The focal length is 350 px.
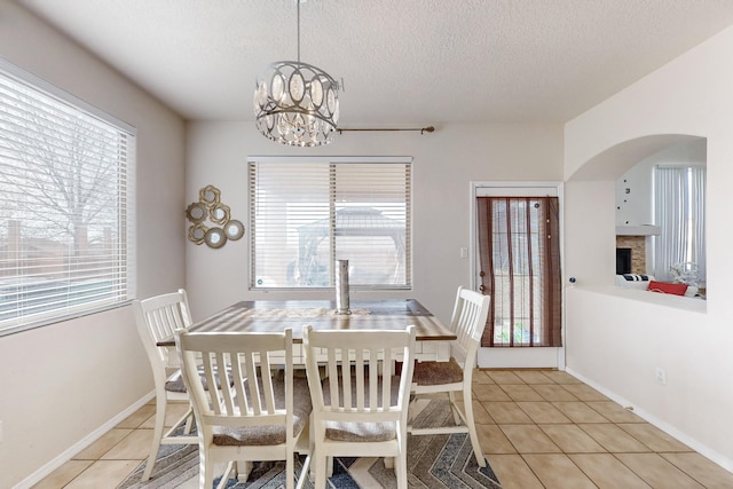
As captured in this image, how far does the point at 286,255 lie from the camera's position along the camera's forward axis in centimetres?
359

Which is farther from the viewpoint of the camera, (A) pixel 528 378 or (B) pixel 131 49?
(A) pixel 528 378

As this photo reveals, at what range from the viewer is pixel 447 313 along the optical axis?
358cm

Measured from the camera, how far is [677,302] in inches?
97.7

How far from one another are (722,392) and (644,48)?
2.12 m

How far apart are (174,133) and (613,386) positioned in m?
4.49

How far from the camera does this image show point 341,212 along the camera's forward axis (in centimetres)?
359

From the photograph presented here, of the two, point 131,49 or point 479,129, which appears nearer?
point 131,49

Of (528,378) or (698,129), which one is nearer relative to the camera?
(698,129)

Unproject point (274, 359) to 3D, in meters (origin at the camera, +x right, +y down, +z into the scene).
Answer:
(-0.48, 0.60, 1.83)

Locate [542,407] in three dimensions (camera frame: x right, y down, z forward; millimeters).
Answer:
(1383, 1279, 2762)

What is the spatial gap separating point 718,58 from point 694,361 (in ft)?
6.02

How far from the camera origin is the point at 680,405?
2.31 meters

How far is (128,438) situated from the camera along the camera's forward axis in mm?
2326

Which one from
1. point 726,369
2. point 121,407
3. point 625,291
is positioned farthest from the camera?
point 625,291

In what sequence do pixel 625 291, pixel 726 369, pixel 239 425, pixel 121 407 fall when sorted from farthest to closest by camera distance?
pixel 625 291
pixel 121 407
pixel 726 369
pixel 239 425

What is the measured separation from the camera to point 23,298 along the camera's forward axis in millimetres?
1860

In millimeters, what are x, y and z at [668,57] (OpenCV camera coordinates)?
(1989, -1231, 2314)

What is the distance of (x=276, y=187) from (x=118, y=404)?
2211 millimetres

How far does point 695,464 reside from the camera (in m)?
2.04

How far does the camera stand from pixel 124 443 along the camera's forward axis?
7.41 feet

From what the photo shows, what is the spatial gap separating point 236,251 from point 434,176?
2.14 m

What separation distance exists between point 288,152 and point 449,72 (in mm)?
1763
